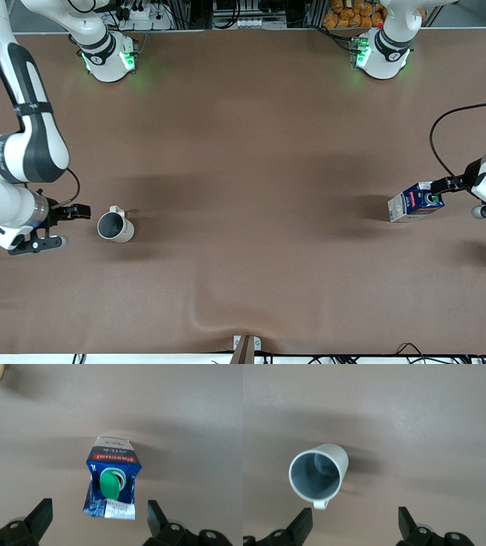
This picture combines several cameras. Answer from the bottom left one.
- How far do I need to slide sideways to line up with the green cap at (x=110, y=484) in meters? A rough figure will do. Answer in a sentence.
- Laterally, the green cap at (x=110, y=484) lies away from the gripper tips by 0.01 m to the right.
